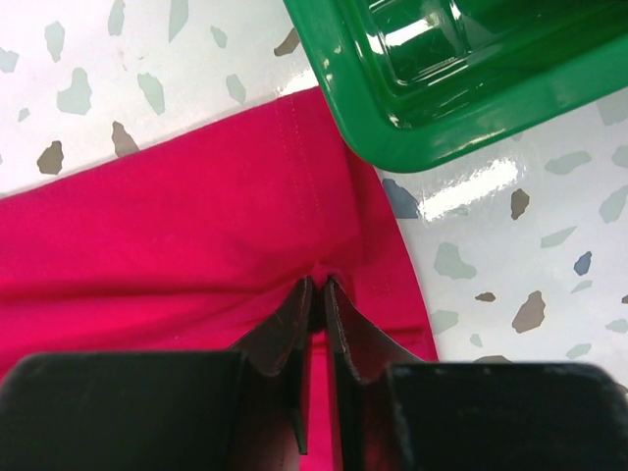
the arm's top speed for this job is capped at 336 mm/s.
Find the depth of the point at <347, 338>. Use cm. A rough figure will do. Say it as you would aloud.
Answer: Nine centimetres.
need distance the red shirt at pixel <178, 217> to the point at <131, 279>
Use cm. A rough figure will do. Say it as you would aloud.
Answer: Four centimetres.
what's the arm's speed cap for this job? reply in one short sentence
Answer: the arm's speed is capped at 336 mm/s.
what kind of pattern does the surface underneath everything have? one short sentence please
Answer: it's white with scattered grey, brown and greenish terrazzo-style flecks.
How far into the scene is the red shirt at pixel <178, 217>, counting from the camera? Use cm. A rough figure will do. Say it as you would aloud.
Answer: Eighteen centimetres.
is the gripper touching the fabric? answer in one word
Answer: yes
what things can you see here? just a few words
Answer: red cloth, green container, speckled surface, black gripper
